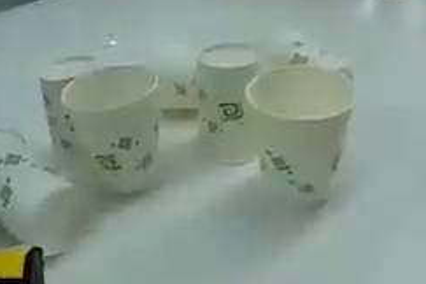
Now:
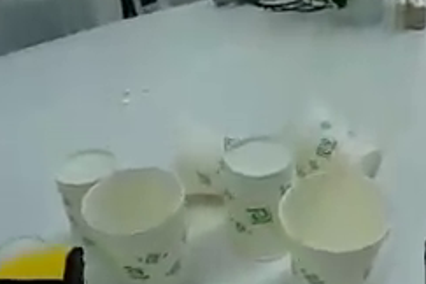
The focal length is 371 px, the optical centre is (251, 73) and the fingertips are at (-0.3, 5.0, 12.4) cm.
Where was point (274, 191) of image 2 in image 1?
[245, 85]
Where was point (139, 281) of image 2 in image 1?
[111, 173]
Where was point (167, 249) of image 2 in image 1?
[139, 137]
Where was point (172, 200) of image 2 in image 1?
[145, 87]
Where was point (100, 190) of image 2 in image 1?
[79, 82]
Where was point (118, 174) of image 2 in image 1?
[97, 72]
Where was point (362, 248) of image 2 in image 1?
[325, 118]
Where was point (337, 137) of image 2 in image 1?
[309, 54]
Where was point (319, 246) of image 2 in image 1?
[283, 116]
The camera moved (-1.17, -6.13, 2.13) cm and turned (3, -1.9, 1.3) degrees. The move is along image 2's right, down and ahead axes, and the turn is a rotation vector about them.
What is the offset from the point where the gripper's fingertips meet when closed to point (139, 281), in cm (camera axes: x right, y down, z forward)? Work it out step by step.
Same point in image 1: (111, 173)
Lens distortion: too large to triangulate
Depth ≈ 23.0 cm
Right of the camera ≈ -8.1 cm
Down from the camera ≈ 15.1 cm
Offset = (right, down, depth) - fingertips = (-8.1, 15.1, 23.0) - (-0.3, 5.0, 12.4) = (-7.8, 10.1, 10.6) cm
If I closed now, would that point be between the fingertips? no
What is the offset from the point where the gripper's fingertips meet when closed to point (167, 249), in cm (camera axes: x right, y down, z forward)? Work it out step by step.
Same point in image 1: (139, 137)
Lens distortion: too large to triangulate
Depth ≈ 22.5 cm
Right of the camera ≈ -5.6 cm
Down from the camera ≈ 11.9 cm
Offset = (right, down, depth) - fingertips = (-5.6, 11.9, 22.5) - (-0.3, 5.0, 12.4) = (-5.3, 6.9, 10.1) cm
If I closed now, would that point be between the fingertips? no
